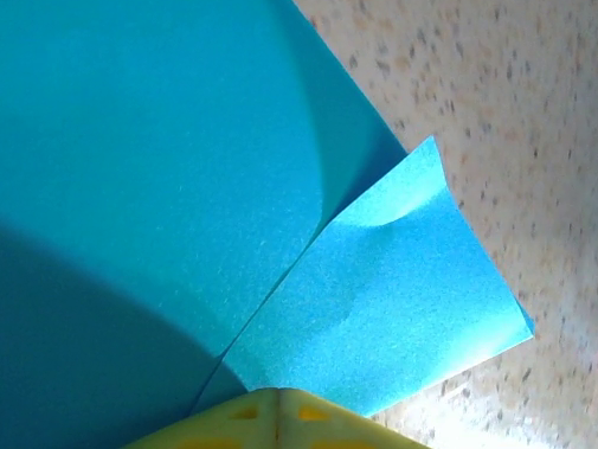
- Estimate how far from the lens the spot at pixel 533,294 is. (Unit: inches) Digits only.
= 6.1
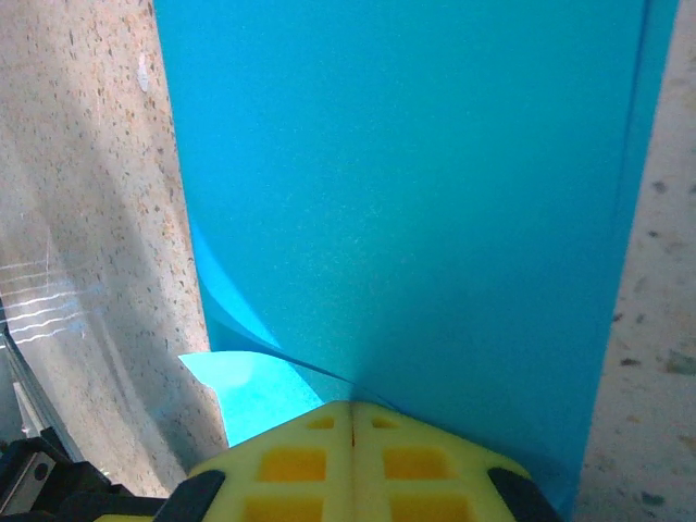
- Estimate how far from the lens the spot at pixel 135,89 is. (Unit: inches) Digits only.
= 5.3
